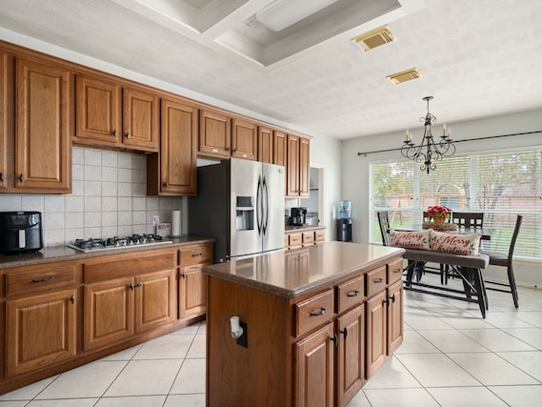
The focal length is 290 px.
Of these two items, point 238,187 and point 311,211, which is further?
point 311,211

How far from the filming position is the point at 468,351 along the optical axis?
2.48 meters

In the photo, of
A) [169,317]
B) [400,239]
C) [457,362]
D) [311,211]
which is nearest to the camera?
[457,362]

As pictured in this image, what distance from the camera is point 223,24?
2047 mm

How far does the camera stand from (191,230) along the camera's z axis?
3.38 meters

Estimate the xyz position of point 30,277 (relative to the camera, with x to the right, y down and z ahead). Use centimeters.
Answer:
(-164, 51, 194)

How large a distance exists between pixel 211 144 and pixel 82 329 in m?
2.15

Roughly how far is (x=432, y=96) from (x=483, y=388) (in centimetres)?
311

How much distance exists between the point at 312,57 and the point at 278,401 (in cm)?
261

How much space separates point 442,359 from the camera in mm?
2350

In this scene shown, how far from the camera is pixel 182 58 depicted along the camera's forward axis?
2.61 m

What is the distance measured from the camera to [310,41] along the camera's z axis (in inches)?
92.9

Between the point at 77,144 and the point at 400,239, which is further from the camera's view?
the point at 400,239

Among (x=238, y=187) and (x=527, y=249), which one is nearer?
(x=238, y=187)

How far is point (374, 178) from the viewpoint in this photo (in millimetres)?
5837

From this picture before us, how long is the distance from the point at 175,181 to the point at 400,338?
2.53 metres

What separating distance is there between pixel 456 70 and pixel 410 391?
290cm

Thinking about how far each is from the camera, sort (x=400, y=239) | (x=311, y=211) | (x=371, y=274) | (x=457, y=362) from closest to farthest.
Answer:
1. (x=371, y=274)
2. (x=457, y=362)
3. (x=400, y=239)
4. (x=311, y=211)

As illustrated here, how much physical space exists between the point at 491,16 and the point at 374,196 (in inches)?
157

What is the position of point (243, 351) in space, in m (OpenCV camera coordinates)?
(-0.13, 0.72, 1.40)

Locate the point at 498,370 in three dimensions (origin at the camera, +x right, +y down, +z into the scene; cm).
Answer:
(173, 127, 221)

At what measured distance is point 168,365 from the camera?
2256 millimetres

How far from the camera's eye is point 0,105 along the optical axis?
79.1 inches
